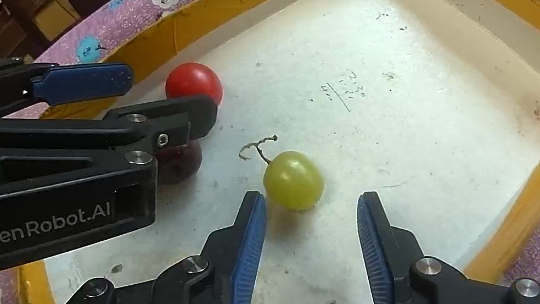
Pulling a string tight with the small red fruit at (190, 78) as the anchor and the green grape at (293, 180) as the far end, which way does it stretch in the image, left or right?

right

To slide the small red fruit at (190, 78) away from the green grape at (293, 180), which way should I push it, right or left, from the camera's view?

left

